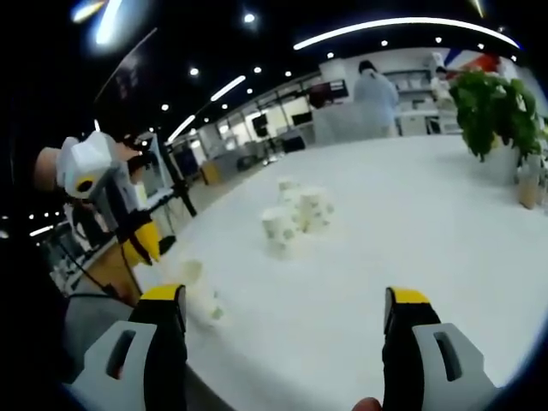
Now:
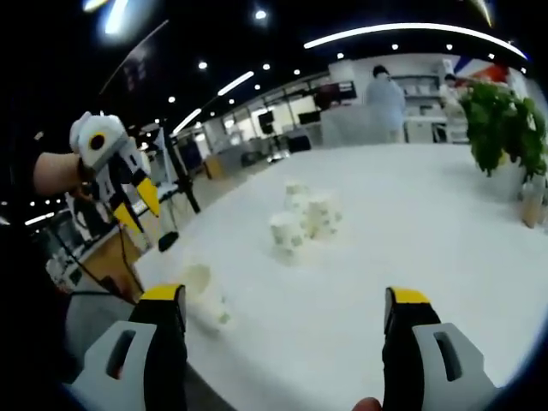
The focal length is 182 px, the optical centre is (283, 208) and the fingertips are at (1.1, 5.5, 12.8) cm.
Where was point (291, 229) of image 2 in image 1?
[282, 222]
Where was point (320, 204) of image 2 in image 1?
[312, 197]
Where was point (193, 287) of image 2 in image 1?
[189, 282]
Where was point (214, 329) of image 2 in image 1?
[207, 324]
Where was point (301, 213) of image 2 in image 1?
[293, 207]
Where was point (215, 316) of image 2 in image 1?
[208, 311]
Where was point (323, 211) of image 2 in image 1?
[314, 204]
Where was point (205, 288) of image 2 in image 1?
[196, 281]
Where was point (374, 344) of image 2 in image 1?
[371, 340]
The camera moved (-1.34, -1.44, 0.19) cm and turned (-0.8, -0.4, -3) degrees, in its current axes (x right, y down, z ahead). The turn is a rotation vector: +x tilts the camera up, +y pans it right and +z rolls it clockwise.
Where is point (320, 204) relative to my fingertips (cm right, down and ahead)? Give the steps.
Same point in image 1: (312, 197)
Lens distortion: small
Corrected for the turn = (312, 197) rotated by (0.8, 0.4, 3) degrees = (314, 196)
Disparity in y = 196 − 204 = -8 px, too small to triangulate
Estimated depth ≈ 31.3 cm
Right of the camera ≈ 6.5 cm
Down from the camera ≈ -0.8 cm
From the fingertips = (right, down, depth) − fingertips = (6.5, -0.8, 31.3) − (1.1, 5.5, 12.8) = (5.4, -6.3, 18.5) cm
Is that point where the fingertips would close? no
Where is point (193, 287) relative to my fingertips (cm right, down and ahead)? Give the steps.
Same point in image 1: (189, 282)
Lens distortion: too large to triangulate
Estimated depth ≈ 19.1 cm
Right of the camera ≈ -11.1 cm
Down from the camera ≈ 9.7 cm
From the fingertips = (right, down, depth) − fingertips = (-11.1, 9.7, 19.1) − (1.1, 5.5, 12.8) = (-12.2, 4.2, 6.3) cm
Is that point where the fingertips would close? no
